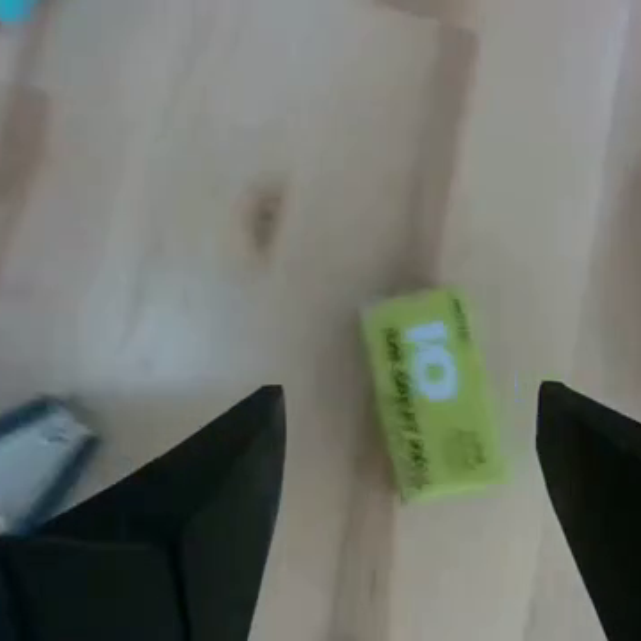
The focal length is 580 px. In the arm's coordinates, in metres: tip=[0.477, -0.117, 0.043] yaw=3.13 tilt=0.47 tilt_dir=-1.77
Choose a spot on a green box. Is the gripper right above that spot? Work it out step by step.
Green box: at (431, 417)
Spot straight below the gripper: (400, 408)
Offset right in the image ~ 0.007 m
Offset up in the image ~ -0.002 m
Image right, in the arm's axes = (cos(yaw), sin(yaw)) = (cos(3.13), sin(3.13)) = (-1.000, 0.012)
Image up, in the arm's axes = (-sin(yaw), cos(yaw)) = (-0.012, -1.000)
Move = offset right * image right + offset up * image up = 0.007 * (-1.000, 0.012) + (-0.002) * (-0.012, -1.000) = (-0.007, 0.002) m
New position = tip + move = (0.477, -0.117) + (-0.007, 0.002) = (0.470, -0.115) m
Length of the move = sqrt((-0.007)**2 + 0.002**2) = 0.007 m
Lined up (within 0.02 m)? 0.007 < 0.02, so yes
